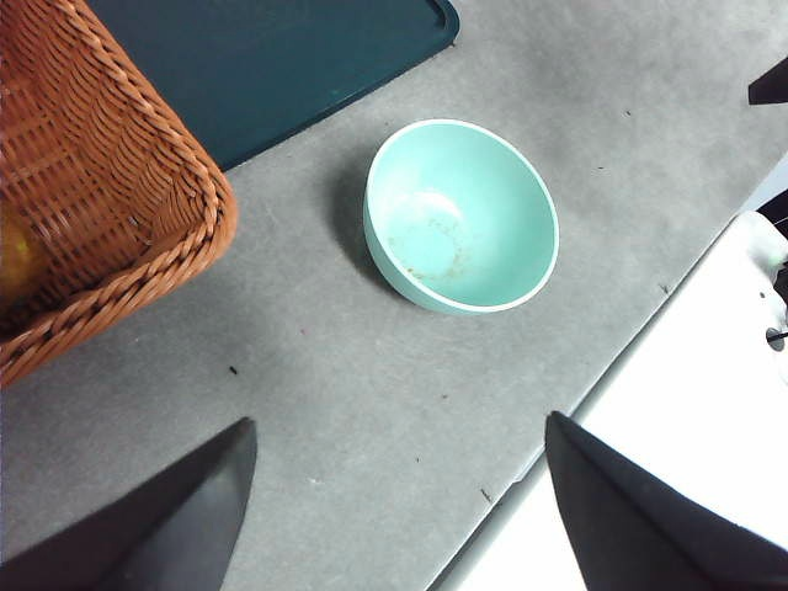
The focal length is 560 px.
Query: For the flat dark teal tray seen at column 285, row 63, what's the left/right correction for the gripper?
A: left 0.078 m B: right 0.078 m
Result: A
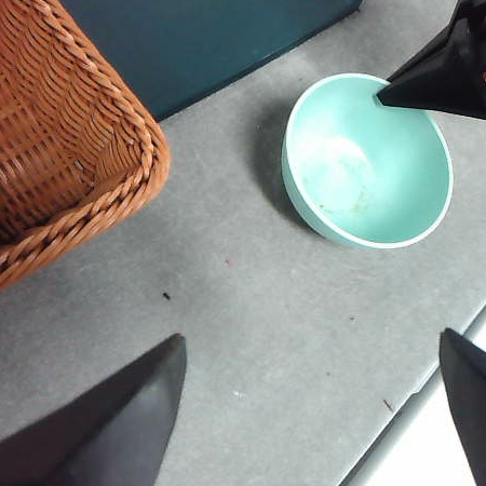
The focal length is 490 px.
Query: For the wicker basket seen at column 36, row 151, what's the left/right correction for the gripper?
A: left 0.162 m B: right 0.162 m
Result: A
